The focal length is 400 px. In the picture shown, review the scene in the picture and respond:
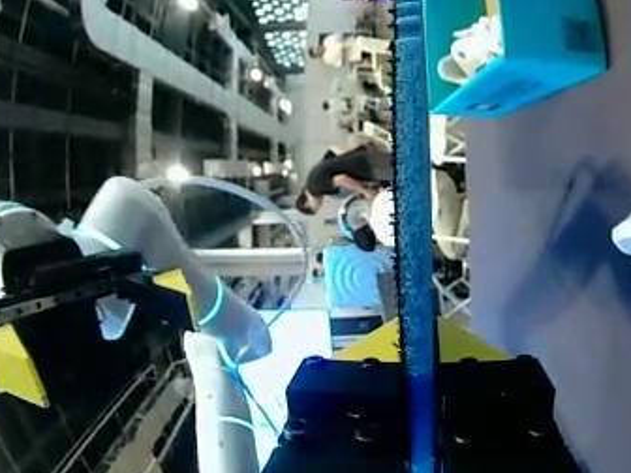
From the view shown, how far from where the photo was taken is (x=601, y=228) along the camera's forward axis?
38.5 cm

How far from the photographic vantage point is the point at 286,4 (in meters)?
6.76

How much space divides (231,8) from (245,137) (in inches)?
106.05

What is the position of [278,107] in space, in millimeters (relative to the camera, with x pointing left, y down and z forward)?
(791, -2475, 7502)

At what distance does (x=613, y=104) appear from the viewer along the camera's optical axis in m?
0.33

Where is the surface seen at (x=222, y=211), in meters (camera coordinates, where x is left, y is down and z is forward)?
(1.885, -0.456, 7.822)

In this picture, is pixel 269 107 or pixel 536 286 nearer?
pixel 536 286

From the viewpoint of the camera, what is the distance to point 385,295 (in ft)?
9.85

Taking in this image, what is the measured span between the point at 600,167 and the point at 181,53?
7.85 m

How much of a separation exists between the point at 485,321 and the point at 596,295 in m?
0.47

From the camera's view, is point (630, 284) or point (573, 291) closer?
point (630, 284)

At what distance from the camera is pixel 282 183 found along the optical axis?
25.083ft

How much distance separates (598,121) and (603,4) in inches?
5.79

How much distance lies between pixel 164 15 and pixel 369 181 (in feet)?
19.00

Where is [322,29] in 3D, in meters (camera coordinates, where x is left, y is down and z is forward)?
(0.037, -3.793, 6.633)

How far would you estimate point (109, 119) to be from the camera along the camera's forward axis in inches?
216.10

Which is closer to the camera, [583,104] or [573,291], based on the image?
[583,104]

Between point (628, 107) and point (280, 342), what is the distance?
6.261 ft

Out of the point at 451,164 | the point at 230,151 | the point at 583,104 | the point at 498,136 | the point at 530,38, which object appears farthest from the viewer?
the point at 230,151

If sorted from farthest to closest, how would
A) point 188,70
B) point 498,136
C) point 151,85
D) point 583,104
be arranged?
point 188,70 → point 151,85 → point 498,136 → point 583,104

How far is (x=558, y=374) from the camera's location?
513mm

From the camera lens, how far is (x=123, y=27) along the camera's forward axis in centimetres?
520.2

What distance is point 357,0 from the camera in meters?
6.21
